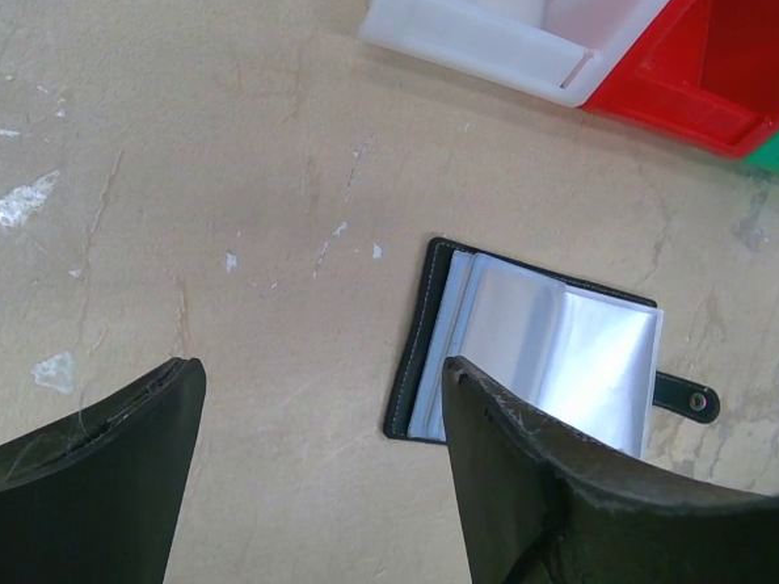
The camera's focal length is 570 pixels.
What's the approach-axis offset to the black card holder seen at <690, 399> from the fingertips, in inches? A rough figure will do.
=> 3 in along the approach axis.
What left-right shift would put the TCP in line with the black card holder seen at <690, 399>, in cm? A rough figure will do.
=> From here, 21 cm right.
